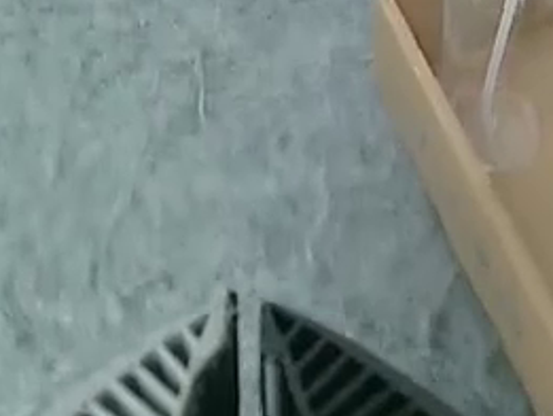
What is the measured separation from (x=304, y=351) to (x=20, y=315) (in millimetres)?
228

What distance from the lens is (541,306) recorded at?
0.858ft

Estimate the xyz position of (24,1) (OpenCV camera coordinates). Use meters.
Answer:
(-0.102, -0.084, 0.396)

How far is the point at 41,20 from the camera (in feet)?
1.282

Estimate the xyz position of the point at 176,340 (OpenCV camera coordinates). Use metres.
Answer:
(-0.012, 0.017, 0.122)

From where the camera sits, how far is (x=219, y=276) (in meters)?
0.333

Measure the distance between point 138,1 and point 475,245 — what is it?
17.9 cm

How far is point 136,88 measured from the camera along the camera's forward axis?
1.223ft

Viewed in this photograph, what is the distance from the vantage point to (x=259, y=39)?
0.379m

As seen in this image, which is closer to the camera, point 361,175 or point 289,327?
point 289,327

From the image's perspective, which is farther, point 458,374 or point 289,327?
point 458,374

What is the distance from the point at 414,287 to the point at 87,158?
130 mm

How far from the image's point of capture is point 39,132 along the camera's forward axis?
36.7 cm

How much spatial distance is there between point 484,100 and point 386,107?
1.85 inches

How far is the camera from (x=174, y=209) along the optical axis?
34.8cm

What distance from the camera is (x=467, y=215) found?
0.970 ft

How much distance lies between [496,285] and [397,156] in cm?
7.6

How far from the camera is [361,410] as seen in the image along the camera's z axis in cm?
10.9

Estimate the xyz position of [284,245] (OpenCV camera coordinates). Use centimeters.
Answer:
(0.3, 1.3, 33.6)

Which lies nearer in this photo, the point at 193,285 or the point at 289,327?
the point at 289,327

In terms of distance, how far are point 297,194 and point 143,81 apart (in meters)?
0.079
